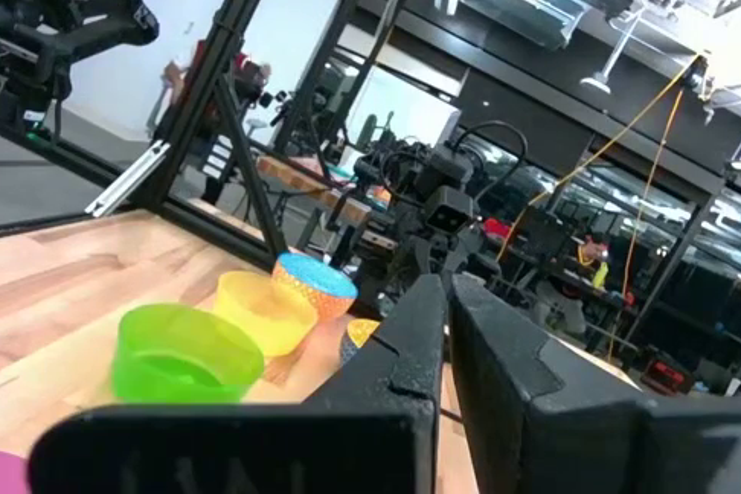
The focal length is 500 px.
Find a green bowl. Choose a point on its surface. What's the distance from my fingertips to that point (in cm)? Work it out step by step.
Where the fingertips would meet: at (455, 303), depth ≈ 10.9 cm
Green bowl: at (188, 362), depth ≈ 44.3 cm
Forward = object depth − fingertip depth = 44.3 − 10.9 = 33.4 cm
Right of the fingertips ≈ -20.6 cm
Down from the fingertips ≈ 11.0 cm
Total distance = √(forward² + right² + down²) = √(33.4² + (-20.6)² + 11.0²) = 40.8 cm
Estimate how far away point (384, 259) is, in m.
0.76
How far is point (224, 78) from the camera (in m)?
0.72
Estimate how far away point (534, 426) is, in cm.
6.1
